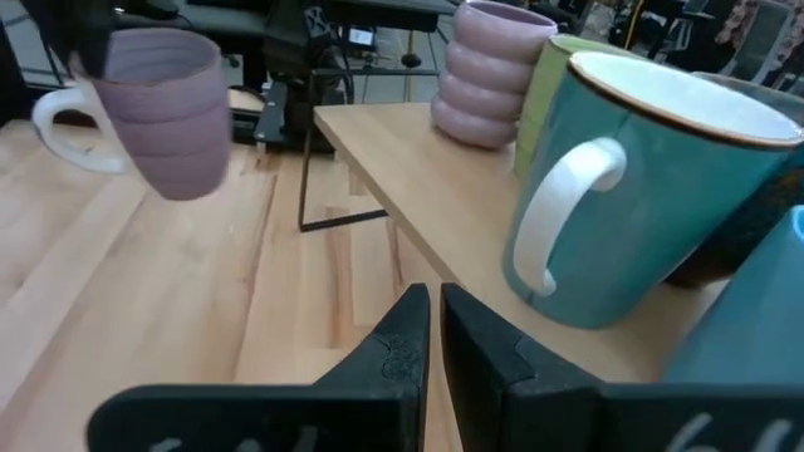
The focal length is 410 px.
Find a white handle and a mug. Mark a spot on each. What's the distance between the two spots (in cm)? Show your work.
White handle: at (591, 168), depth ≈ 14.9 cm
Mug: at (648, 165), depth ≈ 15.4 cm
Difference across the image ≈ 2.5 cm
Depth difference = 15.4 − 14.9 = 0.5 cm
Straight-line distance = √(difference across the image² + depth difference²) = √(2.5² + 0.5²) = 2.5 cm
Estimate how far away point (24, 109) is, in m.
0.52
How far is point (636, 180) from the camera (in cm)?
15.9
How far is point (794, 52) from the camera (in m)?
2.35
